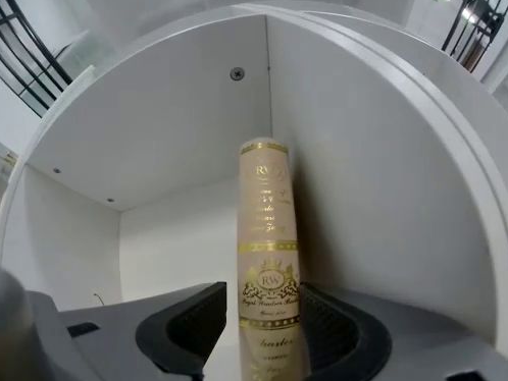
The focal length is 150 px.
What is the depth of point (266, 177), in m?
0.09
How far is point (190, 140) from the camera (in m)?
0.19
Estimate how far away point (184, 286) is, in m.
0.24
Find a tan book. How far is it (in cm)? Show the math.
Pixel: (268, 252)
Edges: (237, 283), (299, 280)
Apparent size = √((299 − 237)² + (283 − 280)²) = 62 px
Actual size ≈ 3.5 cm
Distance from the camera = focal length × actual size / apparent size = 150 × 3.5 / 62 = 8.5 cm
